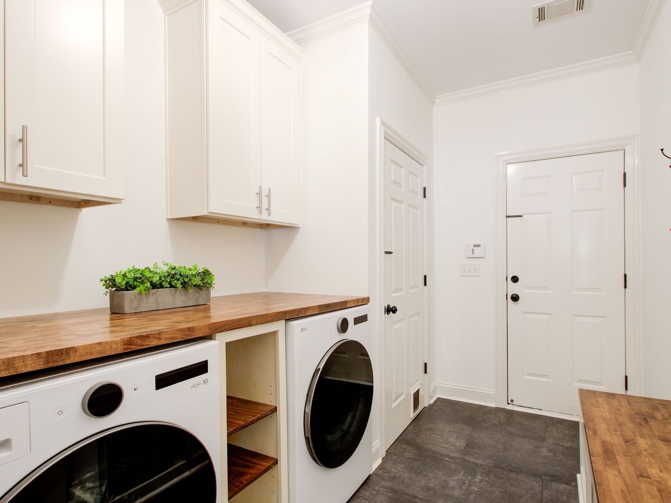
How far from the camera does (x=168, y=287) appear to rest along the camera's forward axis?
1.52 meters

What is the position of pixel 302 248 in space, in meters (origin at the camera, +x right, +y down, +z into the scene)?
(-0.19, -0.01, 2.26)

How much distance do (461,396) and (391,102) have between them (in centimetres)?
240

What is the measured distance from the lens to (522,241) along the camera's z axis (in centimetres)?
279

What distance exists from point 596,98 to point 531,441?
2.48 metres

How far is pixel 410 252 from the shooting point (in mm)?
2644

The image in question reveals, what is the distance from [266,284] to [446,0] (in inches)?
78.0

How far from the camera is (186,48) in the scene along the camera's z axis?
5.75 feet

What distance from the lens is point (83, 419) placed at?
0.82 metres

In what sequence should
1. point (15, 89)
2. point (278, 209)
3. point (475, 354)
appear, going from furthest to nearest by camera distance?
1. point (475, 354)
2. point (278, 209)
3. point (15, 89)

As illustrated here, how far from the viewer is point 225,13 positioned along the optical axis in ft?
5.71

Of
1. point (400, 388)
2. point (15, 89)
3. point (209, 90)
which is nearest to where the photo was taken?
point (15, 89)

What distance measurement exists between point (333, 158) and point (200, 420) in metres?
1.55

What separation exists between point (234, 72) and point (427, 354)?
2.39 m

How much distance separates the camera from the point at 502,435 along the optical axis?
2.35m

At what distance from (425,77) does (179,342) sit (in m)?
2.69

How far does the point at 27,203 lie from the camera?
1.43 m

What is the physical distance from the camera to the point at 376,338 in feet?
6.94

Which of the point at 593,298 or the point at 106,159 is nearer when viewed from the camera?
the point at 106,159

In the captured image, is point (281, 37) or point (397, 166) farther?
point (397, 166)

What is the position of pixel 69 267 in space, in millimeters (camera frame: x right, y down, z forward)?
(-1036, 63, 1520)

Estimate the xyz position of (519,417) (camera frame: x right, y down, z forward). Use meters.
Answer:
(1.39, 1.25, 2.62)

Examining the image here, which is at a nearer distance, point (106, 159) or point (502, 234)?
point (106, 159)
